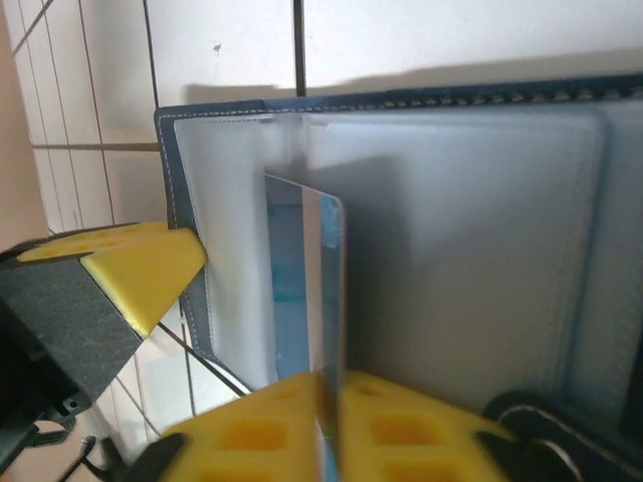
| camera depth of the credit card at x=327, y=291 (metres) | 0.09 |
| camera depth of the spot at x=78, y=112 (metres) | 0.28 |
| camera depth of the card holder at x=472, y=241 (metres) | 0.07 |
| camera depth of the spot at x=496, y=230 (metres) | 0.07 |
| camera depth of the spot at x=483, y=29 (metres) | 0.07 |
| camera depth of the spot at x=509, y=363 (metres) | 0.07 |
